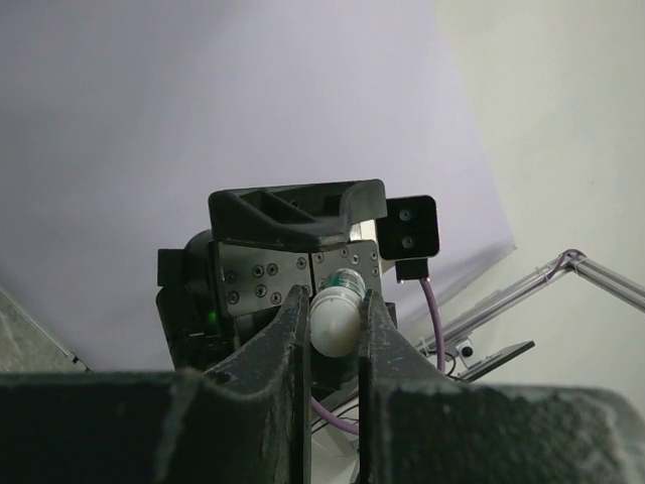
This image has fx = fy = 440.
Measured from the camera, point 243,144 is 78 cm away.
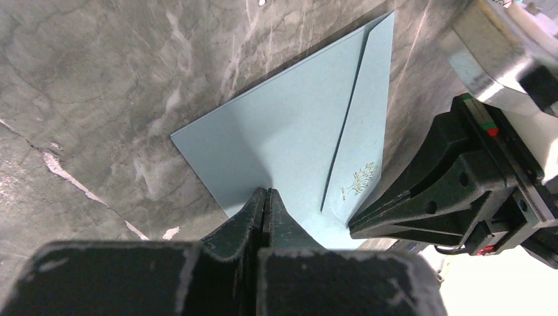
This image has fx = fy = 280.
Measured from the camera, point 235,176 is 13 cm away.
